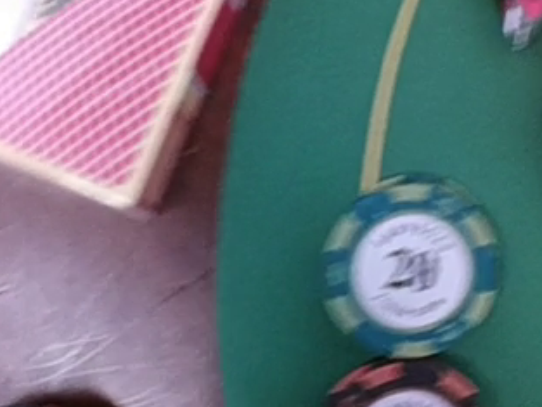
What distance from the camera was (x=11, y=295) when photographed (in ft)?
0.490

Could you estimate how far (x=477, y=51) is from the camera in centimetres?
14.6

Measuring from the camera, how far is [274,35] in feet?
0.492

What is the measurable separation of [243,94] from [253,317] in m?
0.056

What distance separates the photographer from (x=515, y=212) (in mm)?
140

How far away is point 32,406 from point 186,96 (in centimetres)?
9.3

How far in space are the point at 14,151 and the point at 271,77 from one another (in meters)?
0.067

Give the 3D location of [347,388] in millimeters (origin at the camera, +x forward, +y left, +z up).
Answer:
(130, -18, -42)

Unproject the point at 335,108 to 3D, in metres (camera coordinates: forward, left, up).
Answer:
(0.147, -0.016, 0.024)

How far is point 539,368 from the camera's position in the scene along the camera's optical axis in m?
0.136

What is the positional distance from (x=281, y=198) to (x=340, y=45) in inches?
1.68

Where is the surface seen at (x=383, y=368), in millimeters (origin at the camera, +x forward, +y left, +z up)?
(129, -26, -38)

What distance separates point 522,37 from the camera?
14.1cm

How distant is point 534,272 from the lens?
5.45 inches

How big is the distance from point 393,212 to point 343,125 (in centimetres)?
2.7

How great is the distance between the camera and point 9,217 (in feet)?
0.499

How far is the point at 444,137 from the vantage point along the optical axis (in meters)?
0.144

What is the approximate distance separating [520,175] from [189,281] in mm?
89
